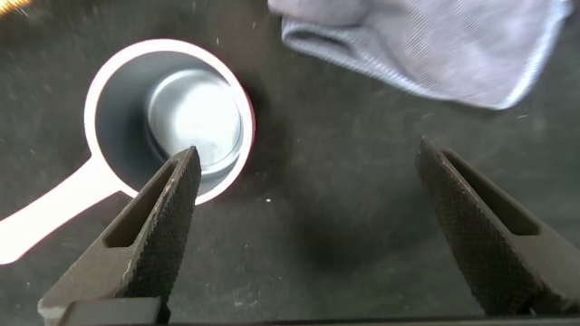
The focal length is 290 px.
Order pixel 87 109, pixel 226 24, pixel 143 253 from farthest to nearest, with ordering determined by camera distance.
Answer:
pixel 226 24
pixel 87 109
pixel 143 253

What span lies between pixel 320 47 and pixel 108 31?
0.450ft

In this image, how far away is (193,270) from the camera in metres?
0.209

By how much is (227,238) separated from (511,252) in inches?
6.71

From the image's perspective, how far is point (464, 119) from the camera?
0.205m

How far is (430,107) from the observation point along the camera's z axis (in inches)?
8.05

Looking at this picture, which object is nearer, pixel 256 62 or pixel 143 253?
pixel 143 253

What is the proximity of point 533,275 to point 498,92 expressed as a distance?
0.458ft

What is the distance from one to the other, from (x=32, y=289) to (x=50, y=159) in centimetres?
10.2

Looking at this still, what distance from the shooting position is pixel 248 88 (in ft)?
0.653

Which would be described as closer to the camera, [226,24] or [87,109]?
[87,109]

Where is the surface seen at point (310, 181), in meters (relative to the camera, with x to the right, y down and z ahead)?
(0.018, 0.014, 0.205)

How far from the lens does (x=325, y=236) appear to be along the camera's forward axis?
207 mm

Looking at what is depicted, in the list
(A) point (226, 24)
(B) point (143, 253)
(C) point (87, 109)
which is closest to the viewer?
(B) point (143, 253)

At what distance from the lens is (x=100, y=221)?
21.1 centimetres

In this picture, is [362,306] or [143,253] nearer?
[143,253]

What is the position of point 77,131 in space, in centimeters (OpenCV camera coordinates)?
(-14.3, -2.1, 20.0)

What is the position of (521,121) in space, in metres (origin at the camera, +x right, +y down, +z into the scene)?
(0.168, -0.028, 0.205)

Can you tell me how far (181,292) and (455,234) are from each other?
18.9cm

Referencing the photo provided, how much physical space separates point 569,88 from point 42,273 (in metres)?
0.402

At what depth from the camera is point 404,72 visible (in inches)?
7.32

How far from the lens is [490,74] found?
0.162m

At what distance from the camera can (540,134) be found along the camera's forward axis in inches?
8.12
